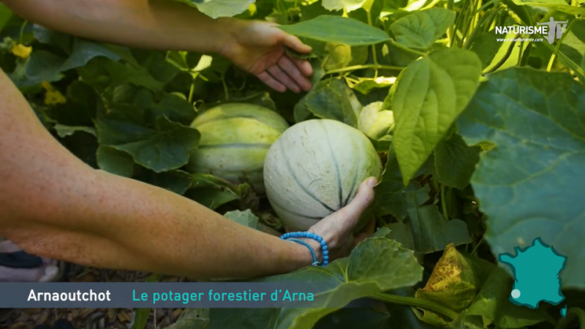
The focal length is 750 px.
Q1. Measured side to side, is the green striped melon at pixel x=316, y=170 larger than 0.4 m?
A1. No.

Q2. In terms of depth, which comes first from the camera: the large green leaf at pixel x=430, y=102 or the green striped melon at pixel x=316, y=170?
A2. That's the large green leaf.

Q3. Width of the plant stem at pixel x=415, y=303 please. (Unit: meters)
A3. Somewhere near 0.009 m.

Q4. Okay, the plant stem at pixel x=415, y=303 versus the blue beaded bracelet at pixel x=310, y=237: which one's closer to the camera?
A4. Pretty sure it's the plant stem.

